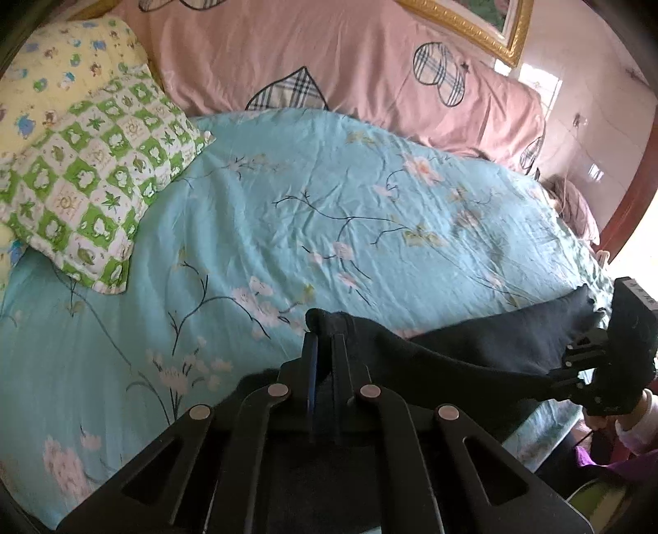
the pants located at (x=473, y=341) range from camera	215 mm
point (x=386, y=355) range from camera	190 mm
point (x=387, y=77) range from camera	407 mm
